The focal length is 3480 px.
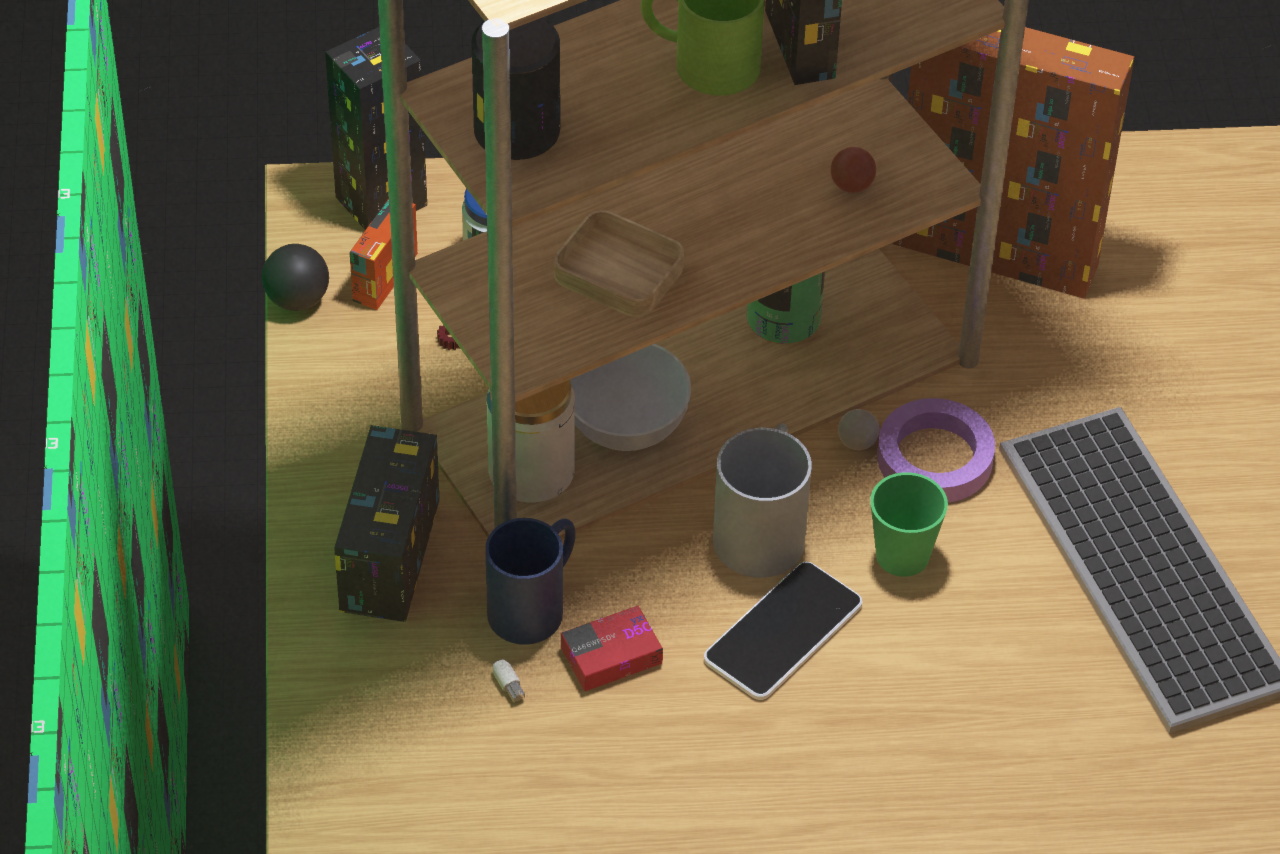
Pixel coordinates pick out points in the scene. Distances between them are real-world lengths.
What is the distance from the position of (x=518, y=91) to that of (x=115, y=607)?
0.68m

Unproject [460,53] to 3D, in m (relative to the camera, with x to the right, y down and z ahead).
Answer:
(-0.247, -0.515, 4.795)

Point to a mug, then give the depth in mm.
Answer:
(526, 578), 3130 mm

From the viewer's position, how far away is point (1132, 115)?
4740 mm

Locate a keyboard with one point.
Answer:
(1146, 569)

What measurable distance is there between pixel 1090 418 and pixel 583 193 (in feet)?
2.22

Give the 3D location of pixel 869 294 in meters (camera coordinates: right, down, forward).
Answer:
(0.230, -0.133, 3.483)

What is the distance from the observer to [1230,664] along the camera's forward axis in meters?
3.18

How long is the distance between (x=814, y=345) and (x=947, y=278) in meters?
0.17

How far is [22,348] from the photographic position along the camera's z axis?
4435mm

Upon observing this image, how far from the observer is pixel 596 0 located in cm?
486.8

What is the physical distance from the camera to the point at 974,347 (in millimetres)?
3409

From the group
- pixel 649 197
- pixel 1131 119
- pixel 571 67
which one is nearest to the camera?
pixel 571 67

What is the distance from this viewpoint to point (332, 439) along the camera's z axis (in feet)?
11.02

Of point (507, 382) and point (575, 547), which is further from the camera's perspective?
point (575, 547)

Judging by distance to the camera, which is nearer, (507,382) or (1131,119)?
(507,382)

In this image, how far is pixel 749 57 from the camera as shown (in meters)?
3.00

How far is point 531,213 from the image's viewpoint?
2.92m

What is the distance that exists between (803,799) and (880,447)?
399 millimetres
